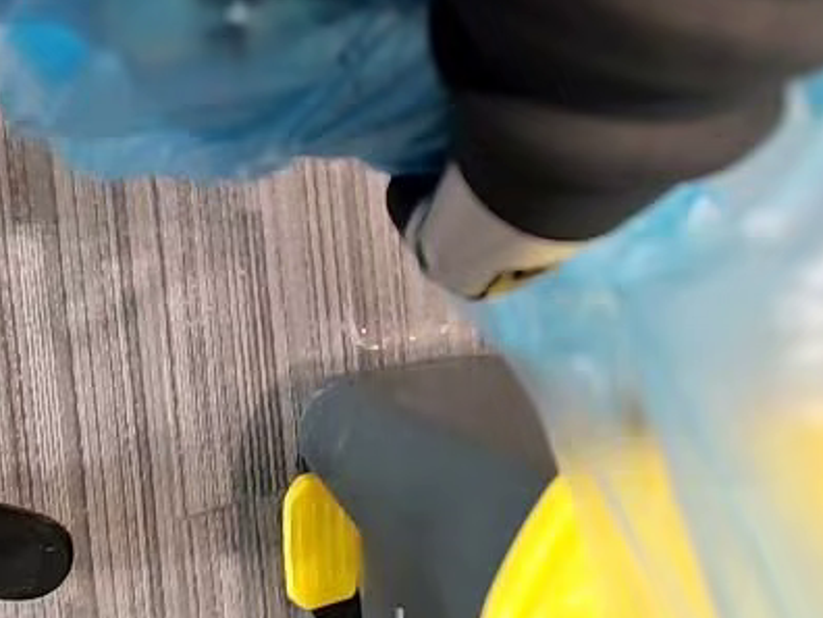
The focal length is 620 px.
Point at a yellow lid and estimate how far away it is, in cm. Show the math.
Position in the image: (321, 537)
Edge pixels: (322, 483), (322, 606)
Span in pixels = 606 − 483 = 123 px
Actual span ≈ 11.3 cm
Distance from the camera = focal length × actual span / span in pixels = 620 × 11.3 / 123 = 57.0 cm
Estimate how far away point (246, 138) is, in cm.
9.7
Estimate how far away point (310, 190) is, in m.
0.661
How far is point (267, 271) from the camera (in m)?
0.639
